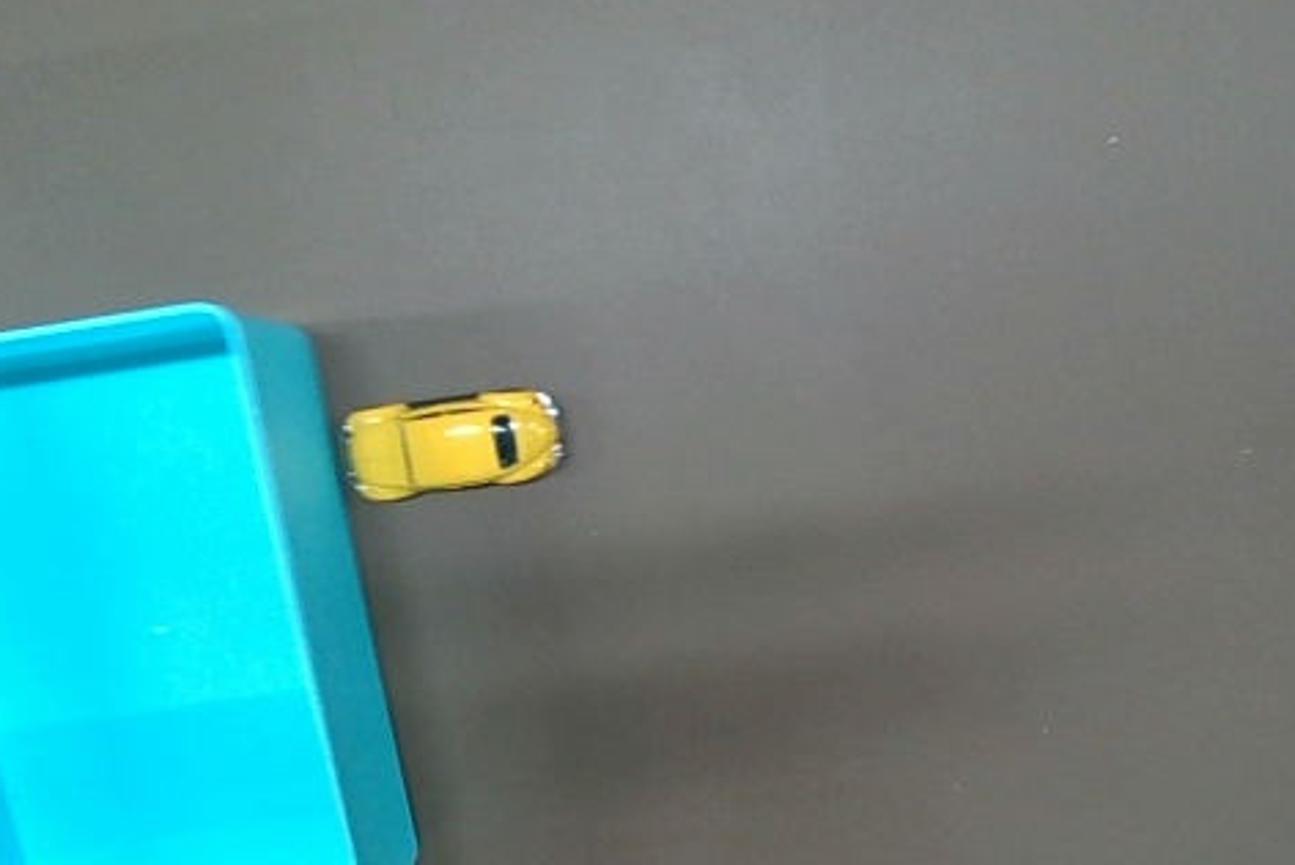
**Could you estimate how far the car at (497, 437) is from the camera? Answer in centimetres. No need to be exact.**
51 centimetres

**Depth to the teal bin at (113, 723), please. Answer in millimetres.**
562 millimetres

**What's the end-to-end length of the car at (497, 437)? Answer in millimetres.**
104 millimetres

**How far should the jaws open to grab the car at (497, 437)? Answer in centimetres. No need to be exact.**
4 centimetres

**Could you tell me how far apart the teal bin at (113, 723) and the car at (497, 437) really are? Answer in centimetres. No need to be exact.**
27 centimetres

